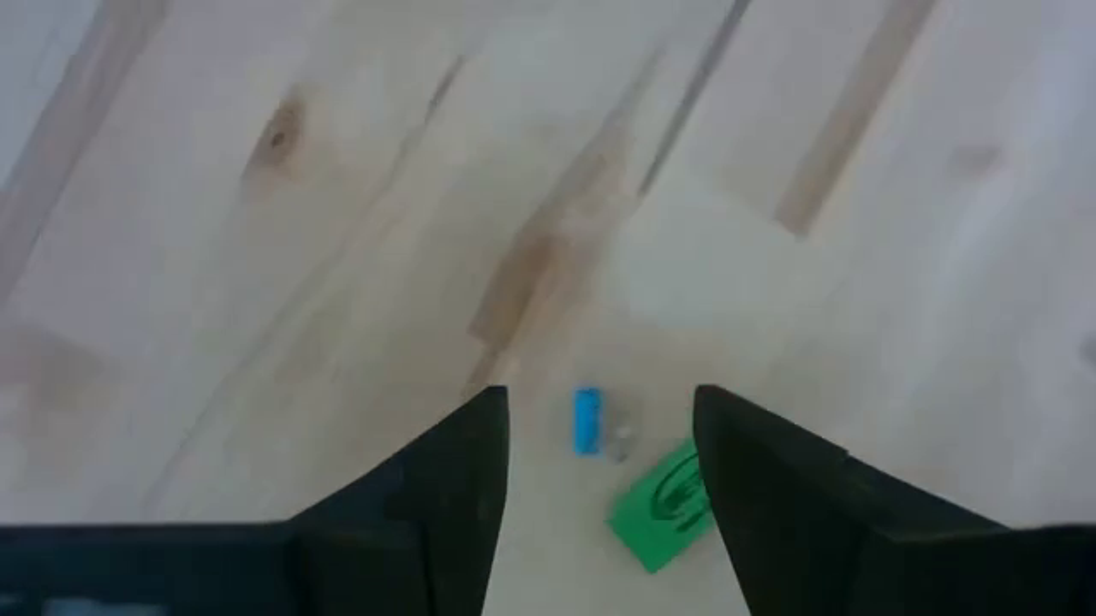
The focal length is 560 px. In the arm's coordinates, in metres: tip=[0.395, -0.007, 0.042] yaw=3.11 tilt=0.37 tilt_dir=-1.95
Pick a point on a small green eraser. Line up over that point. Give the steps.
Small green eraser: at (660, 519)
Going straight down, the gripper lands at: (579, 388)
Error right in the image ≈ 0.021 m
Error up in the image ≈ -0.034 m
Image right, in the arm's axes = (cos(yaw), sin(yaw)) = (cos(3.11), sin(3.11)) = (-1.000, 0.032)
Image up, in the arm's axes = (-sin(yaw), cos(yaw)) = (-0.032, -1.000)
Move = error right × image right + error up × image up = 0.021 × (-1.000, 0.032) + (-0.034) × (-0.032, -1.000) = (-0.020, 0.035) m
New position = tip + move = (0.395, -0.007) + (-0.020, 0.035) = (0.375, 0.028) m
Length of the move = √((-0.020)² + 0.035²) = 0.040 m
Lined up already (within 0.02 m)? 0.040 ≥ 0.02, so no
